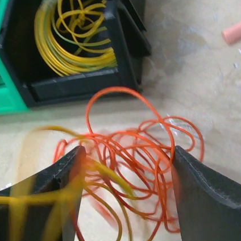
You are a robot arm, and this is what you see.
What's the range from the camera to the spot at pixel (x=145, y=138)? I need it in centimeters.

approximately 20.6 centimeters

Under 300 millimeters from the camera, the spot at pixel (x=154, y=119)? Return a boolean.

true

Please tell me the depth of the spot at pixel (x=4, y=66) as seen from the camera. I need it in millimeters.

approximately 231 millimeters

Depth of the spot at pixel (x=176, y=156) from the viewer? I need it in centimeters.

approximately 12.7 centimeters

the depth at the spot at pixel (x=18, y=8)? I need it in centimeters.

approximately 23.9 centimeters

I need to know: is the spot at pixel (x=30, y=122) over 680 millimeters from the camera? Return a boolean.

false

